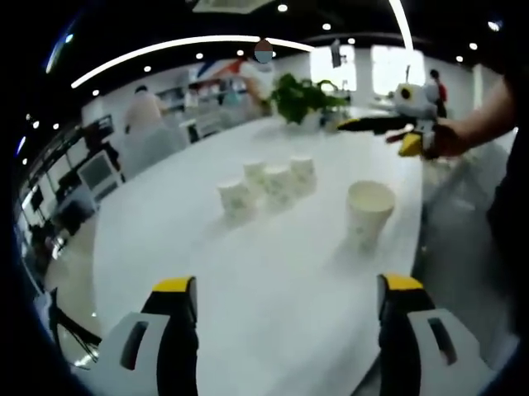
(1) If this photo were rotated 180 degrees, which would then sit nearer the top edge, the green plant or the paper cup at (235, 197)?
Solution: The paper cup
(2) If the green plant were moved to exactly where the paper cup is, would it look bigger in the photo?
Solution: Yes
